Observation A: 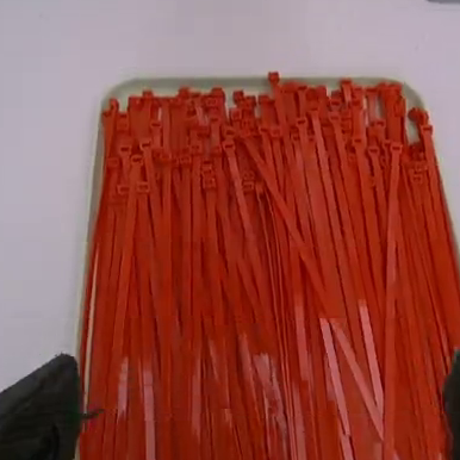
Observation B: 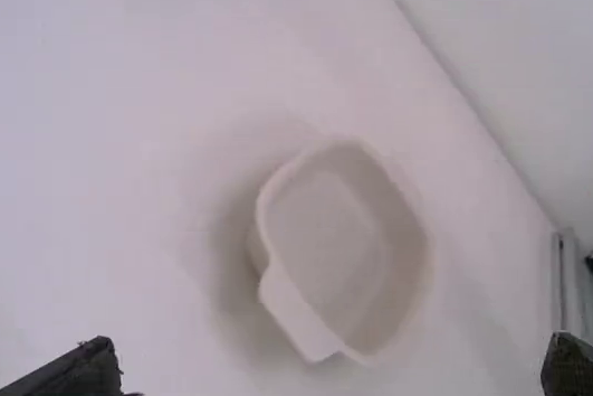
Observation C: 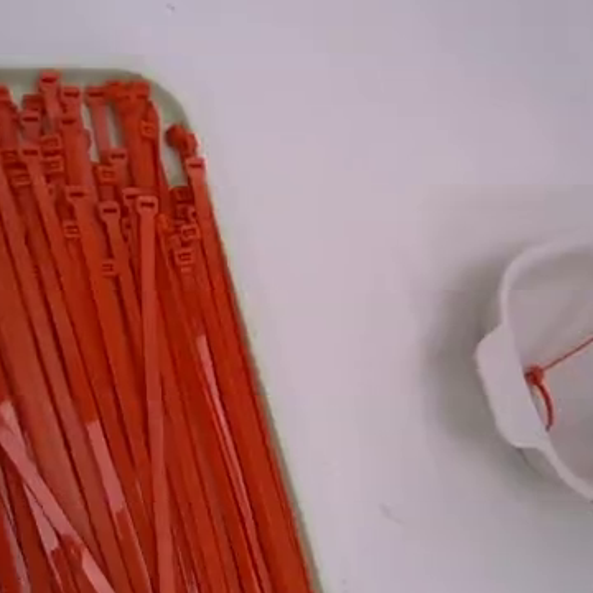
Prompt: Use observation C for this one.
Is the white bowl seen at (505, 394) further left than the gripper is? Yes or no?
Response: No.

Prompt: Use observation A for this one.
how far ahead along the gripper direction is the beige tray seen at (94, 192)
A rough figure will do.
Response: About 9 inches.

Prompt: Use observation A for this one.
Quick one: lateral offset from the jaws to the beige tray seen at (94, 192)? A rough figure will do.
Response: 5 inches to the left.

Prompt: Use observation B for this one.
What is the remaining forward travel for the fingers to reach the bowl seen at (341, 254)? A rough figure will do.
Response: About 9 inches.

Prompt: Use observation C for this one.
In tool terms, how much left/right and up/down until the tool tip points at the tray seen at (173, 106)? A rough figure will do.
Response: 2 inches to the left; 2 inches up.

